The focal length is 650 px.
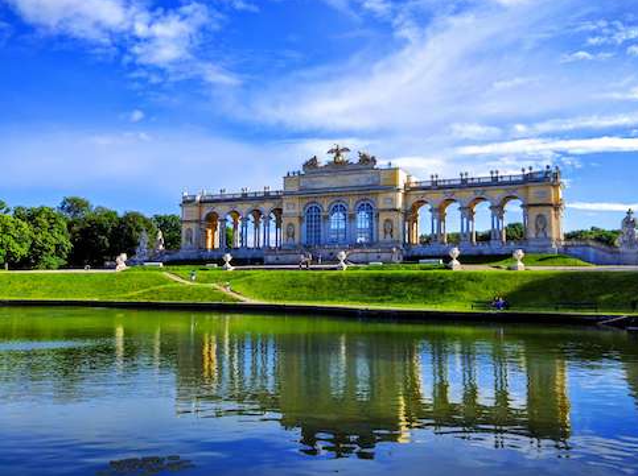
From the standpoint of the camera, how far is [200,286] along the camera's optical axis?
49651 millimetres

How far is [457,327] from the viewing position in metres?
28.8

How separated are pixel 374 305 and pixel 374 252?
108 feet

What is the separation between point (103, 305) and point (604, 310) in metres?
30.5

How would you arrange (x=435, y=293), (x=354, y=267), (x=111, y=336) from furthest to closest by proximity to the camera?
(x=354, y=267) → (x=435, y=293) → (x=111, y=336)

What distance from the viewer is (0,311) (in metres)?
39.5

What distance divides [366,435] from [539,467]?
9.09 ft

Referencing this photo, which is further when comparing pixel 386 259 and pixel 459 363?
pixel 386 259

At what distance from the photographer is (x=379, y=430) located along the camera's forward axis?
36.3 feet

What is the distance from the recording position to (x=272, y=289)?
4760 cm

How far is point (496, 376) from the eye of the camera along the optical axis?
16.3 m

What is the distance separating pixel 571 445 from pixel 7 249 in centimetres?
7977

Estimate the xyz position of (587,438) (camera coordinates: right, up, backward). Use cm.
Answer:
(434, -325, -1071)

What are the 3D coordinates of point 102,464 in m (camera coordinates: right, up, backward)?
(-3.01, -3.15, -9.06)

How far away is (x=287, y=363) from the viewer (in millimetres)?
18217

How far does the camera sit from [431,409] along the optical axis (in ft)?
41.7

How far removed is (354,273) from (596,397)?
35475 mm

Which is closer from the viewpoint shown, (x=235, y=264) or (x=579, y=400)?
(x=579, y=400)

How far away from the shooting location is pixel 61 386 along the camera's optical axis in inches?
578

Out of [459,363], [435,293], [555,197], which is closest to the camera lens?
[459,363]

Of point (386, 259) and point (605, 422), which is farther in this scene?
point (386, 259)

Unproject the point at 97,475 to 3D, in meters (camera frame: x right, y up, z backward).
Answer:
(-2.93, -3.14, -8.61)

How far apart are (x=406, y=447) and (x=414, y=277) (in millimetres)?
36253
